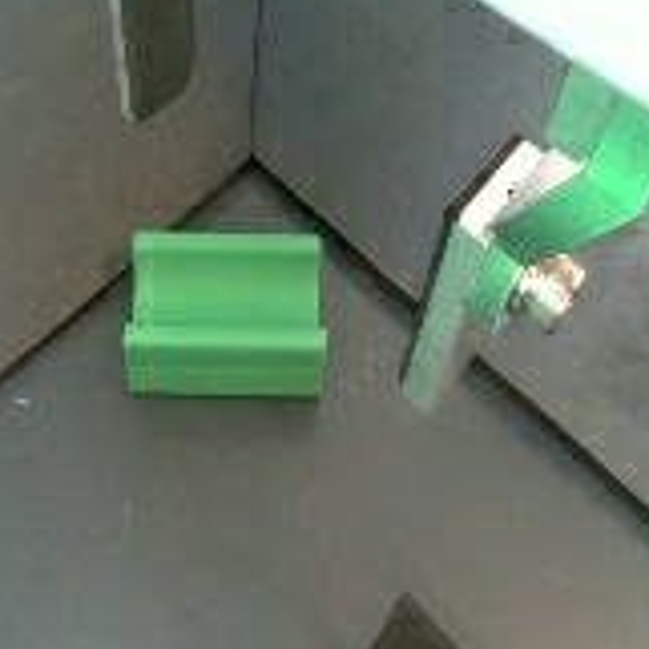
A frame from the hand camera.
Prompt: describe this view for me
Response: A wrist-camera view of a green channel-like part lying in the corner of a dark grey bin, with metal and green gripper parts at the edges.

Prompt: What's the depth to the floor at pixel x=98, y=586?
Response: Estimated at 27.3 cm.

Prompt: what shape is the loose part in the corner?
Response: Rectangular block with a trough-like channel

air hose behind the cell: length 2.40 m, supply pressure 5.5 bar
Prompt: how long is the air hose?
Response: The air hose is 2.40 m long.

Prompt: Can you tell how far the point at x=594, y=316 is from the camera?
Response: About 32.9 cm.

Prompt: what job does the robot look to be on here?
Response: It looks like it's reaching in to pick up the green part from the corner of the bin.

